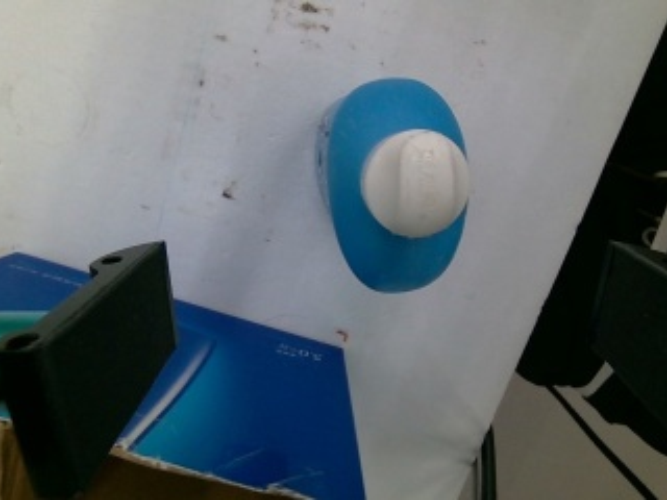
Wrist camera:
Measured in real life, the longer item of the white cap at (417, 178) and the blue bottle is the blue bottle.
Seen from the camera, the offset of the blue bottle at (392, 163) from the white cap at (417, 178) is 7 millimeters left, 5 millimeters up and 2 millimeters forward.
